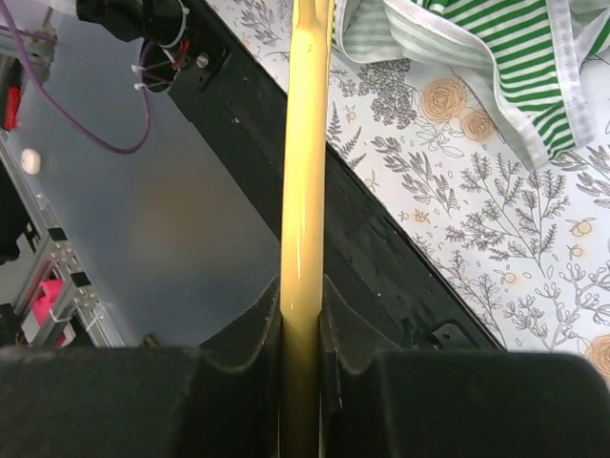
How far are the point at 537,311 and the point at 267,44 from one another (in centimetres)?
39.9

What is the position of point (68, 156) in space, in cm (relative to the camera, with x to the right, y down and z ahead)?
(-44.5, -14.3, 69.5)

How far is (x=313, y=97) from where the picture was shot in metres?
0.110

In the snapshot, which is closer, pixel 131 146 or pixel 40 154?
pixel 131 146

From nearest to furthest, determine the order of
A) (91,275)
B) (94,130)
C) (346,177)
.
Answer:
1. (346,177)
2. (94,130)
3. (91,275)

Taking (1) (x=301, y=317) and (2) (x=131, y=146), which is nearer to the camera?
(1) (x=301, y=317)

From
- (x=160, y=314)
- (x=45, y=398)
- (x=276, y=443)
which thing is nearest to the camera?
(x=45, y=398)

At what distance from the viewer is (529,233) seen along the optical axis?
1.049ft

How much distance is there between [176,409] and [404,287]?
369mm

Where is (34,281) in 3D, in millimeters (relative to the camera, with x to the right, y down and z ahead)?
(-582, 103, 797)

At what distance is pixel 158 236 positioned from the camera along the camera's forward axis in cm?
57.7

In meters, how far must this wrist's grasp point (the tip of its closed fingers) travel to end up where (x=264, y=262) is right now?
0.327

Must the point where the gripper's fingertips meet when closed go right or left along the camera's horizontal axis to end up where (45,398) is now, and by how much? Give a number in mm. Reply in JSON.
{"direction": "left", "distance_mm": 20}

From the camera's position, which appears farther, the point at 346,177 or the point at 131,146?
the point at 131,146

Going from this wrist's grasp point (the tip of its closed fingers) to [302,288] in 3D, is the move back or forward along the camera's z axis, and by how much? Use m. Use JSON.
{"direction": "back", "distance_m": 0.049}

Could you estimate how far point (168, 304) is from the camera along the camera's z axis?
580 millimetres

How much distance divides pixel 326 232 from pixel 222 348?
349 mm

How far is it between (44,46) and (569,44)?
32.12 inches

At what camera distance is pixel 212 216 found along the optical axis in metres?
0.513

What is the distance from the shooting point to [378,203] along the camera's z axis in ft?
1.280

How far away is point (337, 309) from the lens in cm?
10.3

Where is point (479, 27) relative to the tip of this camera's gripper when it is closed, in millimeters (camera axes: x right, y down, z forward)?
(131, -172, 126)

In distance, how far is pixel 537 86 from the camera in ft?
0.893

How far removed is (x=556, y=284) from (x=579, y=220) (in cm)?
5.6

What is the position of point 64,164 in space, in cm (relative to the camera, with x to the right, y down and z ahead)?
(-45.9, -13.0, 70.6)

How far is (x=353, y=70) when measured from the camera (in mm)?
388

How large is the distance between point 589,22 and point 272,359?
1.020ft
